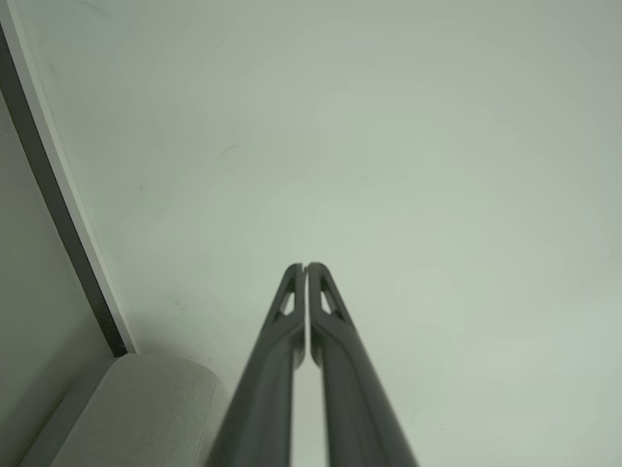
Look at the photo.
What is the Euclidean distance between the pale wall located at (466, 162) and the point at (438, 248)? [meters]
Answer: Looks like 0.181 m.
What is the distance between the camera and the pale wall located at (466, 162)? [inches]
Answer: 22.8 in.
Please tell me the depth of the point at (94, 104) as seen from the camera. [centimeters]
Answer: 51.7 cm from the camera.
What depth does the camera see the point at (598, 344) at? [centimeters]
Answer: Around 79.6 cm.
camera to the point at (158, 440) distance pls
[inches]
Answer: 19.9 in from the camera.
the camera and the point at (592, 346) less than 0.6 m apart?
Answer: No.
